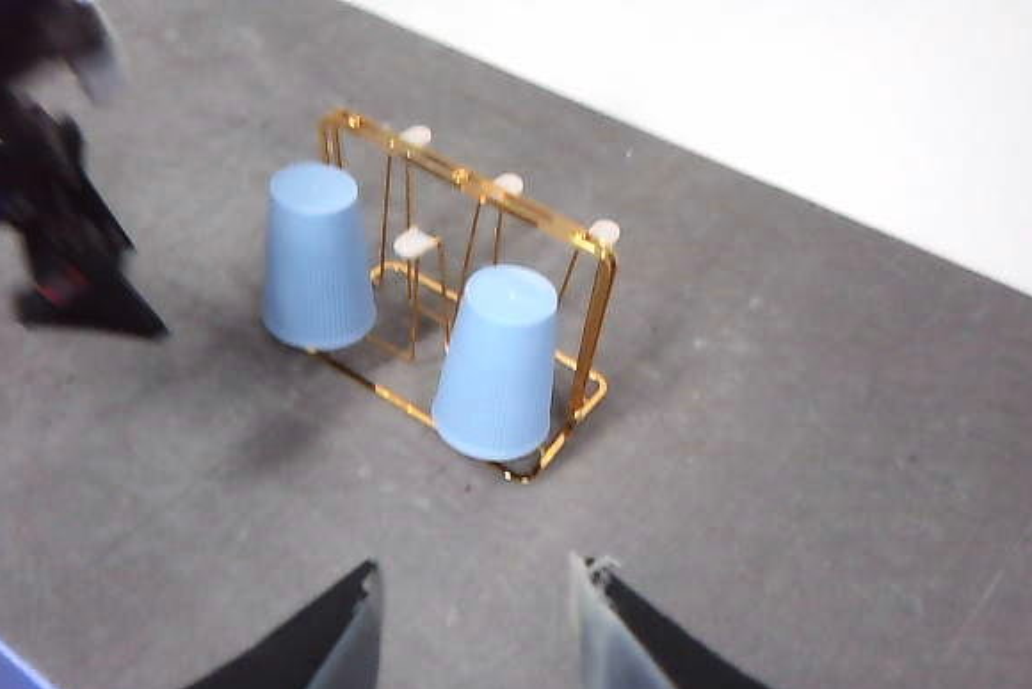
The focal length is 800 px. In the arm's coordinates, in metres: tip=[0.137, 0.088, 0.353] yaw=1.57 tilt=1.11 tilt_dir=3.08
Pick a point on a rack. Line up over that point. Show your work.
Rack: at (595, 303)
Spot straight below the gripper: below the image
Gap right in the image ≈ 0.089 m
Gap up in the image ≈ 0.323 m
Image right, in the arm's axes = (cos(yaw), sin(yaw)) = (cos(1.57), sin(1.57)) = (0.001, 1.000)
Image up, in the arm's axes = (-sin(yaw), cos(yaw)) = (-1.000, 0.001)
Move = gap right × image right + gap up × image up = 0.089 × (0.001, 1.000) + 0.323 × (-1.000, 0.001) = (-0.323, 0.089) m
Target = tip + move = (0.137, 0.088) + (-0.323, 0.089) = (-0.186, 0.177) m
Length of the move = √((-0.323)² + 0.089²) = 0.335 m
Lined up before the move (within 0.02 m)? 0.335 ≥ 0.02, so no
